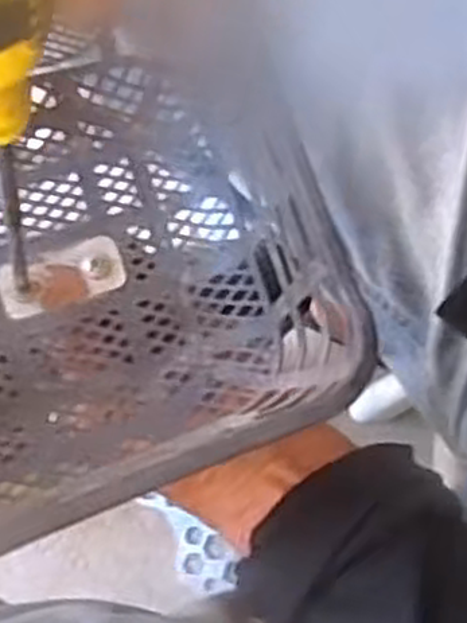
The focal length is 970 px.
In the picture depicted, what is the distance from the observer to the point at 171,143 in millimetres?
412

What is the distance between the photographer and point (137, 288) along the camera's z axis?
399mm

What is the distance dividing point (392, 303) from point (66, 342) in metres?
0.174

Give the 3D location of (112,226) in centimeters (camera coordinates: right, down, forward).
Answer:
(-5.0, -3.5, 40.3)

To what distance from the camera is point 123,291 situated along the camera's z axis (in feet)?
1.305

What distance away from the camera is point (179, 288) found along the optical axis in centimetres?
40.0

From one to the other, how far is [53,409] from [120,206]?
86mm

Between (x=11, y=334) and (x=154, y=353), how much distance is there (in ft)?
0.183

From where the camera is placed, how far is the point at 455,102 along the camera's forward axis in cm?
42.2

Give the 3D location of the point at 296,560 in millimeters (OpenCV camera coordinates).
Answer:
(25, 95, 386)

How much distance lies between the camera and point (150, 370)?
394mm

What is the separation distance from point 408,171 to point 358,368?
0.190m

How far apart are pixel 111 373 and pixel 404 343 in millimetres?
173

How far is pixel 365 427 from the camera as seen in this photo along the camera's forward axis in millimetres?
774

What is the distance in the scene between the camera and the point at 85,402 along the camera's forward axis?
1.276 feet

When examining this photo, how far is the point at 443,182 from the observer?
1.434ft

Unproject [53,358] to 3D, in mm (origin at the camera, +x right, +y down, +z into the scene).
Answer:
(-70, 17, 391)
